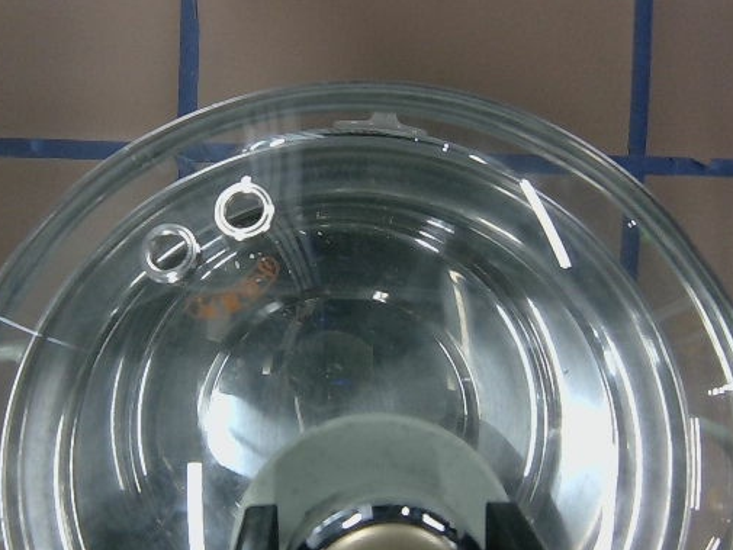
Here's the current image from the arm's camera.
* **depth at the spot at pixel 560,21:** 36.7 centimetres
* **larger camera distance the spot at pixel 613,132 or the spot at pixel 402,346:** the spot at pixel 613,132
* **the spot at pixel 309,357 ↔ the spot at pixel 560,21 distance:** 23.3 centimetres
* **the spot at pixel 102,505 depth from viewpoint:** 22.3 centimetres
* **the spot at pixel 309,357 depth (from camera):** 27.0 centimetres
* **more distant of the spot at pixel 111,41 / the spot at pixel 50,395:** the spot at pixel 111,41
